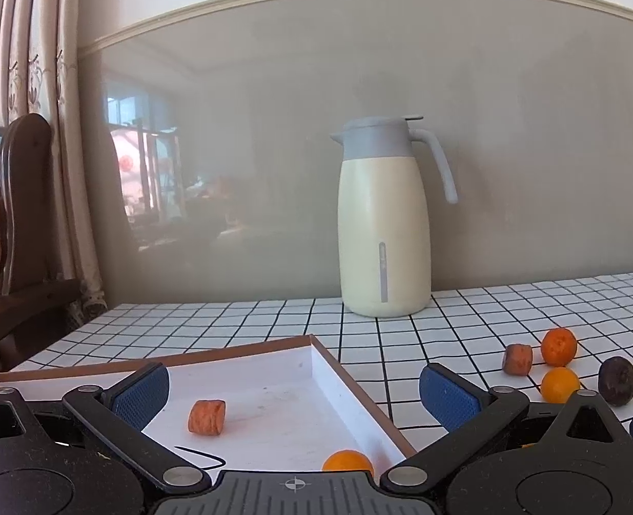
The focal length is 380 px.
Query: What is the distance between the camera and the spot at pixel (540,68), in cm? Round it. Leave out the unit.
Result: 55
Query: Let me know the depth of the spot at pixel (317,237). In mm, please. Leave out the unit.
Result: 648
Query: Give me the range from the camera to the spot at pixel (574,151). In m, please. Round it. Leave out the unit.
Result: 0.57
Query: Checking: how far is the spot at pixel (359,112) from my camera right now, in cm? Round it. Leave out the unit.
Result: 61
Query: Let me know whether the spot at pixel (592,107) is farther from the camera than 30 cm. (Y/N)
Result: Y
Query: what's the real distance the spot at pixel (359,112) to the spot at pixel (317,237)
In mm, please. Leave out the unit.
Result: 225
